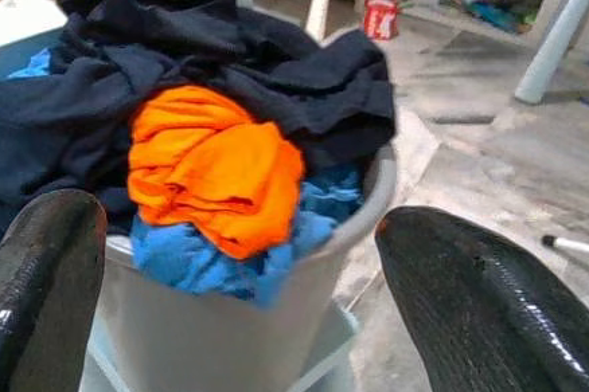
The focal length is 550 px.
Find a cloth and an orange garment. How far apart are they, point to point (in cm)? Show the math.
Cloth: pixel (176, 257), depth: about 36.7 cm
Orange garment: pixel (221, 172), depth: about 39.3 cm
Gap in the image plane: about 6.5 cm
Depth gap = 39.3 - 36.7 = 2.6 cm
Total distance = sqrt(gap in the image plane^2 + depth gap^2) = sqrt(6.5^2 + 2.6^2) = 7.0 cm
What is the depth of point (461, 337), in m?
0.08
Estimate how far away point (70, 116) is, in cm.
40.4
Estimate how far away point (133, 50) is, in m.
0.47
